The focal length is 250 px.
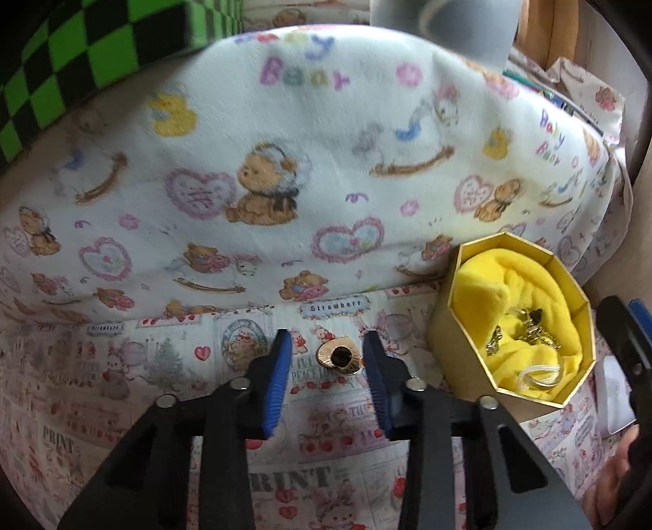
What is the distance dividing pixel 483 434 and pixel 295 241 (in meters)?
0.107

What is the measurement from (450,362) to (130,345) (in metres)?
0.201

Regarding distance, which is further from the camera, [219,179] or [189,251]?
[189,251]

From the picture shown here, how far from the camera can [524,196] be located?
116mm

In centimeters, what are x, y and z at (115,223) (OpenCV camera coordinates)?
(-9.3, -2.2, 8.2)

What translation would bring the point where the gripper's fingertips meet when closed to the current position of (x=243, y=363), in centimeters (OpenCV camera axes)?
(-4.6, 1.7, 0.0)

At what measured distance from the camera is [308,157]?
83mm

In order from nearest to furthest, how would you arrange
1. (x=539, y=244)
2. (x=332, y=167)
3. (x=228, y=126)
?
(x=228, y=126) → (x=332, y=167) → (x=539, y=244)

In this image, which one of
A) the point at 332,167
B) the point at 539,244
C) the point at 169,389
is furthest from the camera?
the point at 539,244

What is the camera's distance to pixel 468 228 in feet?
0.438

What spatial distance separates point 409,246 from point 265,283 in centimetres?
8.3

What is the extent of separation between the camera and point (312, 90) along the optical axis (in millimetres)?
63

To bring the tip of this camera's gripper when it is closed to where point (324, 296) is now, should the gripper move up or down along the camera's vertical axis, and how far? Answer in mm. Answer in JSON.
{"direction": "up", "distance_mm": 19}

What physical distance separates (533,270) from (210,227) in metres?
0.203

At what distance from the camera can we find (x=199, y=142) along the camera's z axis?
0.221ft

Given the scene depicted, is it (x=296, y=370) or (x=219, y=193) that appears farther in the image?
(x=296, y=370)

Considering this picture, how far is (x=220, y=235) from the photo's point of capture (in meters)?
0.103

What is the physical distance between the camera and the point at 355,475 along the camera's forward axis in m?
0.094

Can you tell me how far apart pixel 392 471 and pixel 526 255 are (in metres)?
0.171

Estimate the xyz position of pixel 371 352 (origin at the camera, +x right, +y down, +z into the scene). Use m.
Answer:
(0.019, 0.034, 0.099)

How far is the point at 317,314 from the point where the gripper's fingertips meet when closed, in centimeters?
2.2

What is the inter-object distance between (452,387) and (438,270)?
7.9cm

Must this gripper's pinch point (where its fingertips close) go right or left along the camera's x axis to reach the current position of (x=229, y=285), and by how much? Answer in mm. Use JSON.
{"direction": "left", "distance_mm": 53}

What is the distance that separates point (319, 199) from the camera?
9.8 centimetres

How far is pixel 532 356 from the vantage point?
0.100 m

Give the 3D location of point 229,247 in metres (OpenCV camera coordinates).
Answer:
(-0.044, -0.011, 0.110)

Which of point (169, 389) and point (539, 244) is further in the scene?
point (539, 244)
